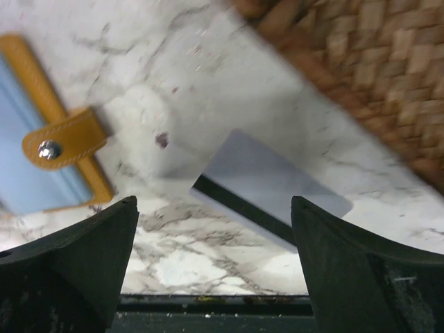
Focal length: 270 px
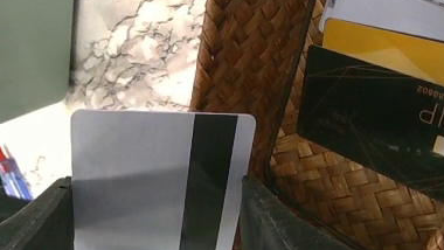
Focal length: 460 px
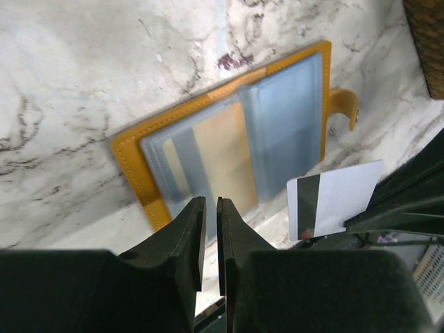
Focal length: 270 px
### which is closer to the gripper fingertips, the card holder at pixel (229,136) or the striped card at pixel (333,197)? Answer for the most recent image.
the card holder

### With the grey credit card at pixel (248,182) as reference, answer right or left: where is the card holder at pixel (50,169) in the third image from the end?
left

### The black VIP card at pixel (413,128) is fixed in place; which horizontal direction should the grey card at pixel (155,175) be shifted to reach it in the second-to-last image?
right

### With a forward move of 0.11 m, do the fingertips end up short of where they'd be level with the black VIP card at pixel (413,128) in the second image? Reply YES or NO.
NO

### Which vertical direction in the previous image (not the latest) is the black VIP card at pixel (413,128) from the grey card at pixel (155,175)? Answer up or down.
up

